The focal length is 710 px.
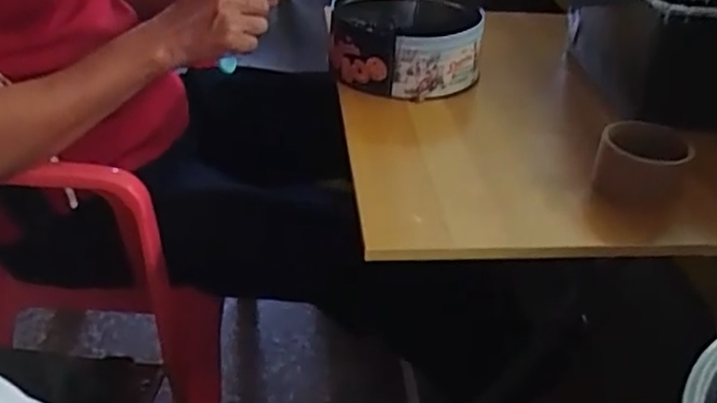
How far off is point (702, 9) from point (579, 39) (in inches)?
12.40

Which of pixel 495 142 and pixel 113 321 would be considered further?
pixel 113 321

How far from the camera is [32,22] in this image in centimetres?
76.4

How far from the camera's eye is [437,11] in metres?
1.01

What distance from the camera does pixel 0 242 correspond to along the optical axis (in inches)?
32.96

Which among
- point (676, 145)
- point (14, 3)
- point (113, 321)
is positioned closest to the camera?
point (676, 145)

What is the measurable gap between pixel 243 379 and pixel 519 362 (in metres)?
0.54

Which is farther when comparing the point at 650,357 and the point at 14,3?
the point at 650,357

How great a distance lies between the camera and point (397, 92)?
84.7 centimetres

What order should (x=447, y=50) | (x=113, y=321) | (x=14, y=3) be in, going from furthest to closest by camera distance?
(x=113, y=321) → (x=447, y=50) → (x=14, y=3)

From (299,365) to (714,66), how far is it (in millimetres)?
813

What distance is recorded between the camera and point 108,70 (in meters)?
0.75

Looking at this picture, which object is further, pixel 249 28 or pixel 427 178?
pixel 249 28

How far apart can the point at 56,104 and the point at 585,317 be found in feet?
2.15

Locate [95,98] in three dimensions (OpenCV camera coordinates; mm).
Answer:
(-274, -107, 747)

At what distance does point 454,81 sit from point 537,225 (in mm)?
273

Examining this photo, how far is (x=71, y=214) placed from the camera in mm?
833

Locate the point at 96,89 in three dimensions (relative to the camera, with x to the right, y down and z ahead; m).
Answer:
(-0.270, -0.116, 0.739)

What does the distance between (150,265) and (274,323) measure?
548 millimetres

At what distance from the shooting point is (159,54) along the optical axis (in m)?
0.75

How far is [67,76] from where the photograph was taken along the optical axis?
2.398 feet

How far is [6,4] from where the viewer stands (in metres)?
0.74

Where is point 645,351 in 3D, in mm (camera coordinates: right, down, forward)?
(361, 188, 888)
